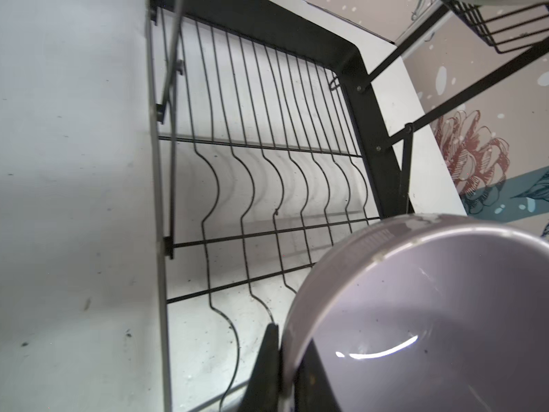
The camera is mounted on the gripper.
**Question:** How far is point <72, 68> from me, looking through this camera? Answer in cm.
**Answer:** Approx. 21.2cm.

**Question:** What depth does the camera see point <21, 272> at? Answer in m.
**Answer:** Approx. 0.162m.

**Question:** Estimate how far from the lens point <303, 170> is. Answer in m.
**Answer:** Approx. 0.295m.

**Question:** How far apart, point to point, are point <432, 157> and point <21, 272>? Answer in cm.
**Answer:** Approx. 65.0cm.

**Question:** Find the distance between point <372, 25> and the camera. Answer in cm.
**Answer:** Approx. 57.6cm.

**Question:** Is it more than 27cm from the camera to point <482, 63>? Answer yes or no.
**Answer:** Yes.

